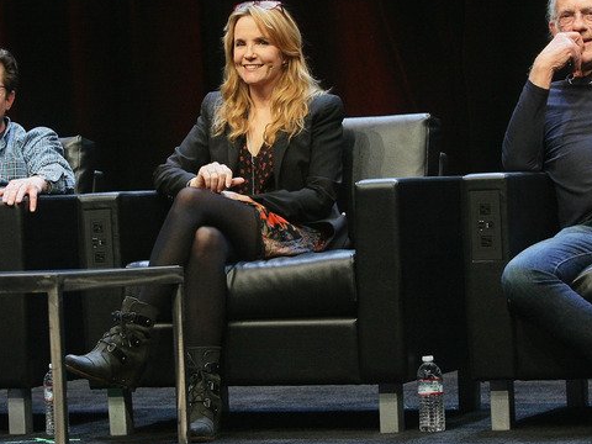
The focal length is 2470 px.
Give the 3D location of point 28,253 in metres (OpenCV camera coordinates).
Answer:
(-0.68, 0.08, 6.31)

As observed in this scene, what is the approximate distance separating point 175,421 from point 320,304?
1022mm

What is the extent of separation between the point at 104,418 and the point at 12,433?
28.4 inches

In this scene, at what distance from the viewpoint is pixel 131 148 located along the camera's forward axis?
9.56 m

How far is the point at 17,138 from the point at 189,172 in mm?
717

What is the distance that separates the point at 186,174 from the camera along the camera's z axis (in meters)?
6.61

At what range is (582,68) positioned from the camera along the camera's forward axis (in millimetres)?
6399

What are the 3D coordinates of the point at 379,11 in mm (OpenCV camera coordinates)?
(297, -749, 8813)

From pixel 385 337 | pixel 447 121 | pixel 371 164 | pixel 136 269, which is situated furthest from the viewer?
pixel 447 121

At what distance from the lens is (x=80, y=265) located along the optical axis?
6617 mm

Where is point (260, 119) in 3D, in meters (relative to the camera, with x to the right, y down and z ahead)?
(-0.10, -0.29, 6.87)

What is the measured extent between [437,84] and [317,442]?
324 cm

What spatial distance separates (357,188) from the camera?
580cm

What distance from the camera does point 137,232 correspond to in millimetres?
6630

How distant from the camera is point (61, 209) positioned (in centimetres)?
657

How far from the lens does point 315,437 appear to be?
5.77 metres

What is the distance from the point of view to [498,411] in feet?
18.7

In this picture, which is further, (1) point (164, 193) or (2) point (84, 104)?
(2) point (84, 104)

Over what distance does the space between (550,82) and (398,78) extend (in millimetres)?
2629

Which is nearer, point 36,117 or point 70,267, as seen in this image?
point 70,267

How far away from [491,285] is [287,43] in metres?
1.38

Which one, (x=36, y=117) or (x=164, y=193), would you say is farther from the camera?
(x=36, y=117)

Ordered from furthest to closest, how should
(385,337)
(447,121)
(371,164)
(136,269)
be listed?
(447,121)
(371,164)
(385,337)
(136,269)
